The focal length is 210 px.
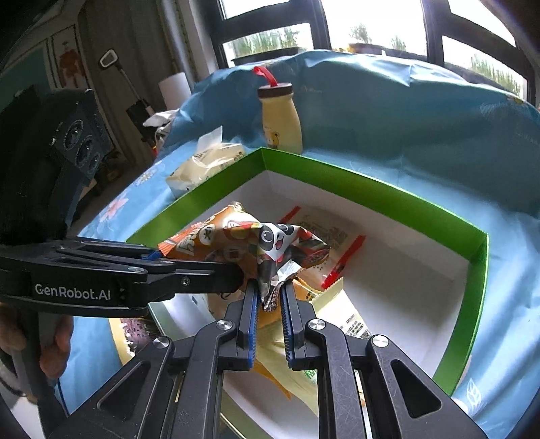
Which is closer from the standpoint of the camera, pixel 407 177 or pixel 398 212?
pixel 398 212

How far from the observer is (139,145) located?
171.6cm

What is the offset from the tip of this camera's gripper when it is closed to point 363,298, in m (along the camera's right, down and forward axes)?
(0.084, 0.023, 0.035)

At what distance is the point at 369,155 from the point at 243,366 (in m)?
0.364

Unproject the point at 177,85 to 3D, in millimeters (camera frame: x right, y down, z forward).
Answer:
(-491, -786, 843)

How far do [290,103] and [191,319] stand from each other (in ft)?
1.126

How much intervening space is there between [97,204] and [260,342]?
7.202 feet

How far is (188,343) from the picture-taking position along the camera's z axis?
0.071 meters

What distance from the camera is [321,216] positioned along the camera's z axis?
23.6cm

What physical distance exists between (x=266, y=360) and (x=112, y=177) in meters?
2.473

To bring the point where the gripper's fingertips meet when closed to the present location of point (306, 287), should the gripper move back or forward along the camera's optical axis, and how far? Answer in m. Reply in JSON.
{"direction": "forward", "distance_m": 0.026}

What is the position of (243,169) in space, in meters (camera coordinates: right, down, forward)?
(-0.030, -0.076, 0.249)

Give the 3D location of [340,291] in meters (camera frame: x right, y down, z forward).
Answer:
(0.053, 0.045, 0.142)

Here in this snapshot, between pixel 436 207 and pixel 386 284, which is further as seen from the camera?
pixel 386 284

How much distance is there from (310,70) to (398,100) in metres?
0.199

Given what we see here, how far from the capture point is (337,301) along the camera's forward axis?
0.447ft

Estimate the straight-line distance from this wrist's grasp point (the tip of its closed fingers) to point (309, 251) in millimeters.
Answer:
35

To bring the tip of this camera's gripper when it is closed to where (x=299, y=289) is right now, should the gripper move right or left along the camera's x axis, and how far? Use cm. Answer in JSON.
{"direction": "right", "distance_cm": 2.3}

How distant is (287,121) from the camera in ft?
1.051

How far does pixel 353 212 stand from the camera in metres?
0.206

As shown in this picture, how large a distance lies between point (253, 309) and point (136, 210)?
36.2cm

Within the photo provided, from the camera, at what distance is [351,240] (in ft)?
0.667

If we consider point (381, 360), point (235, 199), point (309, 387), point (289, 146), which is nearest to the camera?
point (381, 360)

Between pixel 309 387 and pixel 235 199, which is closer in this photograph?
pixel 309 387

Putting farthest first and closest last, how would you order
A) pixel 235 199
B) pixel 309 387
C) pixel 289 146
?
pixel 289 146, pixel 235 199, pixel 309 387

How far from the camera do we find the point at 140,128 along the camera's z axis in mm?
1048

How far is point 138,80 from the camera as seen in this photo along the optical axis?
1.052 metres
